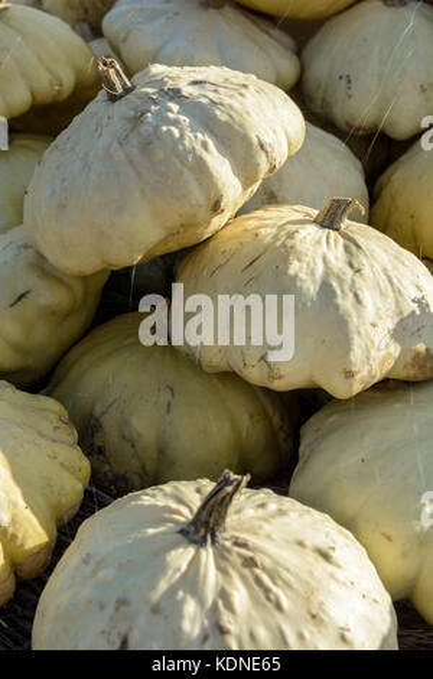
Estimate the actual length of the large squash at (212,577). (in centimeters) No need to be exact.
Answer: 18
What distance separates the large squash at (212,577) from the camera in centimeters? No need to be exact.
Answer: 75
